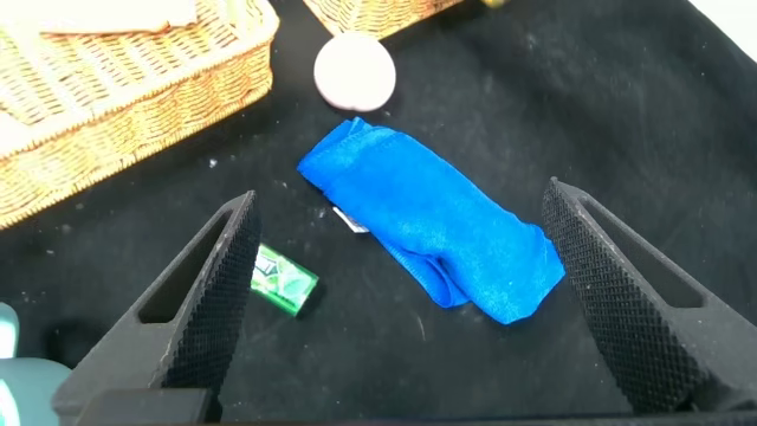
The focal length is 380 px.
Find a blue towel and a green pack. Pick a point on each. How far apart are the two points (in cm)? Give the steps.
Blue towel: pixel (479, 258), depth ≈ 26.0 cm
Green pack: pixel (285, 282), depth ≈ 25.6 cm
Difference across the image ≈ 13.2 cm
Depth difference = 26.0 − 25.6 = 0.4 cm
Distance = √(difference across the image² + depth difference²) = √(13.2² + 0.4²) = 13.2 cm
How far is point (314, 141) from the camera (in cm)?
32.4
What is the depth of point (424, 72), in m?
0.385
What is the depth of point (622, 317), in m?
0.084
